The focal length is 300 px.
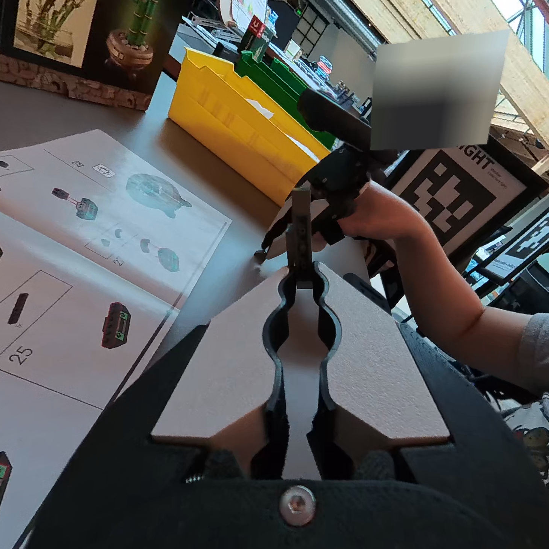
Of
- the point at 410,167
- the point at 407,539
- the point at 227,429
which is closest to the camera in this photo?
the point at 407,539

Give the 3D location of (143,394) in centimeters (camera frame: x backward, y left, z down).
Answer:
(-7.6, 3.1, 2.9)

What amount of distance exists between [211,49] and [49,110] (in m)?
1.005

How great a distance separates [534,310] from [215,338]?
1.918m

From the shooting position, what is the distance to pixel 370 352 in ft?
0.265

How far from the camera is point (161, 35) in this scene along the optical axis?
0.429 m

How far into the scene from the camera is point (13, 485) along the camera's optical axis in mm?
139

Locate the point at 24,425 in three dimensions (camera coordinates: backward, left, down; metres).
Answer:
(-0.156, 0.117, 0.073)

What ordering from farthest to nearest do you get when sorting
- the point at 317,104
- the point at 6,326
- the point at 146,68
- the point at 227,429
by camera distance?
the point at 146,68 > the point at 317,104 > the point at 6,326 > the point at 227,429

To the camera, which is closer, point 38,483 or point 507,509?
point 507,509

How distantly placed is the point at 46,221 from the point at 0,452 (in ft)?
0.529

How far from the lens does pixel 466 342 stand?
406mm

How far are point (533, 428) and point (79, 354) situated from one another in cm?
42.2

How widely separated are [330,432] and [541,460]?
34.3 cm

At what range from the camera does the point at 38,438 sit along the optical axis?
0.508 ft

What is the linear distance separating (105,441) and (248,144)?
514mm

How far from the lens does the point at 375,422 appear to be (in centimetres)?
6.2

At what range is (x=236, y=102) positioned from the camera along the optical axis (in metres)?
0.489

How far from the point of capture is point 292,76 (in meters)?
1.419

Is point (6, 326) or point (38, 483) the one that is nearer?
point (38, 483)

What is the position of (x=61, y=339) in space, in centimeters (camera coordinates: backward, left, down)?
(-18.9, 12.0, 3.8)

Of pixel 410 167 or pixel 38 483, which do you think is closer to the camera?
pixel 38 483

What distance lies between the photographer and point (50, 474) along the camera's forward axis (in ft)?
0.484
